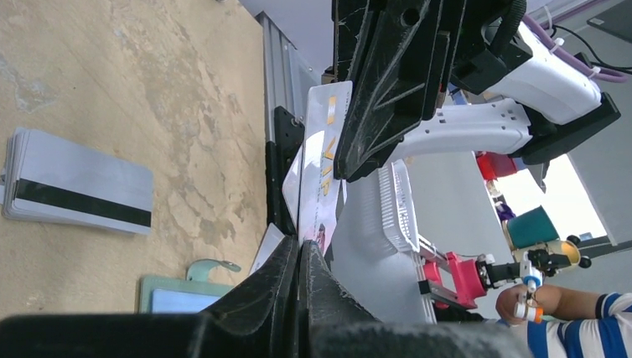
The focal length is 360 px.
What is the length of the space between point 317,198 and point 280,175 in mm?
326

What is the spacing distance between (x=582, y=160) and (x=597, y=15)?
2236mm

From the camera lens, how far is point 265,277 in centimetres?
9.7

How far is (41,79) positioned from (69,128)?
38mm

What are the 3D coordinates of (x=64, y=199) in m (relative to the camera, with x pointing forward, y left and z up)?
(0.224, 0.156, -0.013)

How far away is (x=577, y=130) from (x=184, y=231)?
45.7cm

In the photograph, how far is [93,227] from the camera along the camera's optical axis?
245 millimetres

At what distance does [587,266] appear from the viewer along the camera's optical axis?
7.534 feet

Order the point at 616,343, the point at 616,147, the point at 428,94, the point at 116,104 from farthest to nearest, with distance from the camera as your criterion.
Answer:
the point at 616,147 → the point at 616,343 → the point at 116,104 → the point at 428,94

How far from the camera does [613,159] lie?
2468 millimetres

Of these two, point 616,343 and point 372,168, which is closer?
point 372,168

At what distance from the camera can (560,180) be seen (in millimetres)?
2576

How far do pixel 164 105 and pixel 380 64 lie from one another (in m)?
0.25

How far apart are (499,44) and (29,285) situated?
0.36 meters

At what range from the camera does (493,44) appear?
0.29 m

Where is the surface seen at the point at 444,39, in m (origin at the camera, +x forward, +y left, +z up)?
(0.195, -0.070, 0.075)

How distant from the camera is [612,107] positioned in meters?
0.41

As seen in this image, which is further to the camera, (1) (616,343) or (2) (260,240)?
(1) (616,343)

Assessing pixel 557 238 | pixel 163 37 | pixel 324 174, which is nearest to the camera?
pixel 324 174

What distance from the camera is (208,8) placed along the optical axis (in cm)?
48.4

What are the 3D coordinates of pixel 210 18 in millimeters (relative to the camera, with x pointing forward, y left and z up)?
(481, 140, 213)

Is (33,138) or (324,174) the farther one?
(33,138)

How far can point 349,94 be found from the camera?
16.9 centimetres
